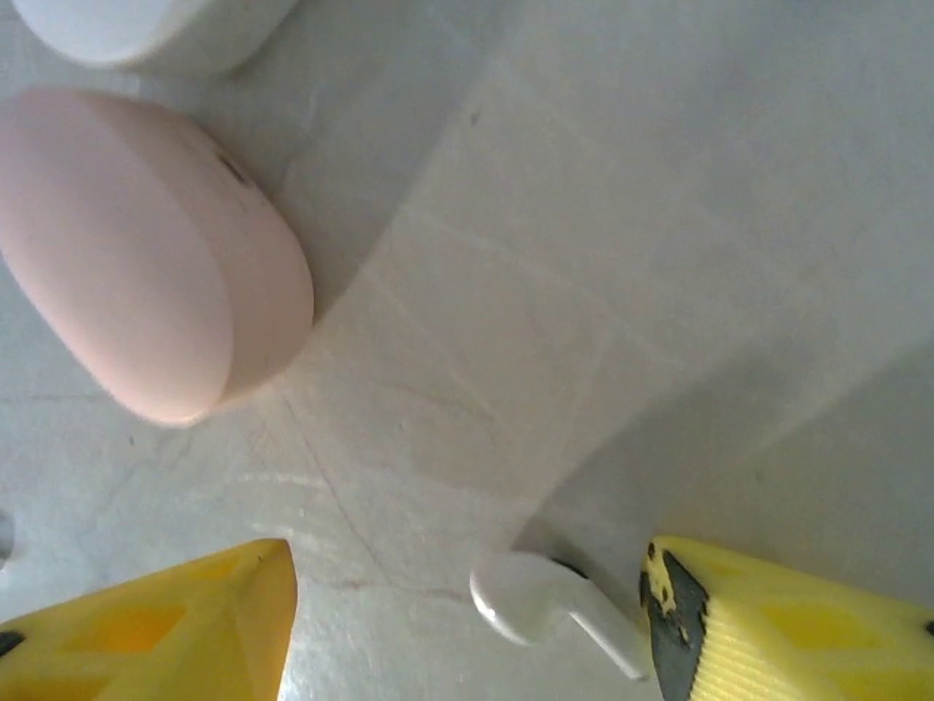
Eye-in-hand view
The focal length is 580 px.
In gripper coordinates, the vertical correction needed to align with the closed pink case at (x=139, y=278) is 45 millimetres up.
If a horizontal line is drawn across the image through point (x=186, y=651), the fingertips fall above it.
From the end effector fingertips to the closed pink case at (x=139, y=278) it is 68 millimetres.
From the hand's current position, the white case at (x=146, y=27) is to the left.
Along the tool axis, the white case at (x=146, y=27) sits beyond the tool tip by 19 millimetres.
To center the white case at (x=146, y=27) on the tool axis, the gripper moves 43 millimetres left and 78 millimetres up.
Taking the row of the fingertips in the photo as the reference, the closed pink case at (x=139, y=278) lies above it.
